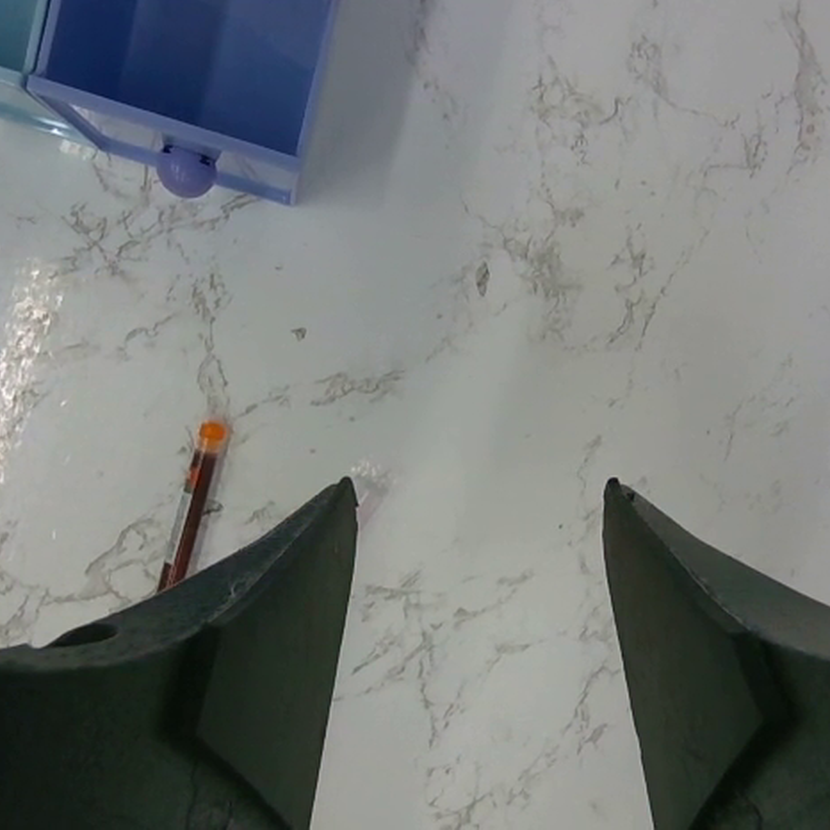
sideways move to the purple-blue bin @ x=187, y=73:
Left: 11 cm
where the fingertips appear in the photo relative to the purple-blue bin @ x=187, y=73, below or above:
Below
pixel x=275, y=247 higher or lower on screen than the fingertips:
Higher
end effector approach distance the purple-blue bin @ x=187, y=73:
19 cm
